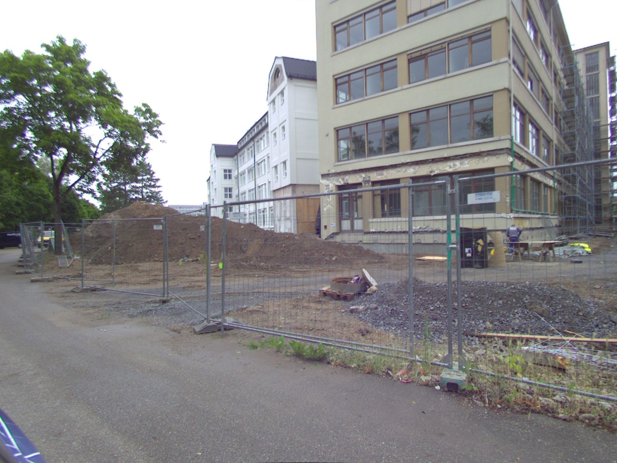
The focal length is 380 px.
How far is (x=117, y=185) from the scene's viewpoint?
249 feet

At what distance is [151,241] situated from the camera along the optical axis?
66.5 feet

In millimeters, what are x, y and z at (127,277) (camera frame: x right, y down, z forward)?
(-6614, 1642, 14045)

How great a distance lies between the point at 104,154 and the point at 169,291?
43.6ft

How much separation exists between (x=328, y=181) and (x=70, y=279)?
1926 cm

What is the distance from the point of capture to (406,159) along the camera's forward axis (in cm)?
2513

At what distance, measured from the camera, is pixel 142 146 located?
19.9 meters

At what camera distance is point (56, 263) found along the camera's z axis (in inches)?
736

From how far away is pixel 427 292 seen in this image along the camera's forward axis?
6.85 meters

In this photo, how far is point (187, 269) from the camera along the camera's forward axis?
54.8 ft

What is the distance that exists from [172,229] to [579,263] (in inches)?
746

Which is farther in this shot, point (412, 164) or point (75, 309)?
point (412, 164)

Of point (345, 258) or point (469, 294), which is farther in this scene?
point (345, 258)

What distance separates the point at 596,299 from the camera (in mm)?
7059

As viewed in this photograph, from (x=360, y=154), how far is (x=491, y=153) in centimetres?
1326

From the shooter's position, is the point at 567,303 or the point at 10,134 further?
the point at 10,134

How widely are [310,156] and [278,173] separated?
4.69 meters

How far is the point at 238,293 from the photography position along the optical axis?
32.6 feet

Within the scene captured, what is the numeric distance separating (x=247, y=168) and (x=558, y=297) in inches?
2698

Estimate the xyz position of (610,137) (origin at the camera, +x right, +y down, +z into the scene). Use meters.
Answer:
(46.13, -13.95, 59.07)

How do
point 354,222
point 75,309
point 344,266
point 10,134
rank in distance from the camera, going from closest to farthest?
point 75,309 < point 344,266 < point 10,134 < point 354,222

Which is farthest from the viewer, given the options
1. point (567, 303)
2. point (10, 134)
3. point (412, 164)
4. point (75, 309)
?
point (412, 164)

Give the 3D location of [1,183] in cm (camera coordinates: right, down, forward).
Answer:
(-2294, -347, 2859)
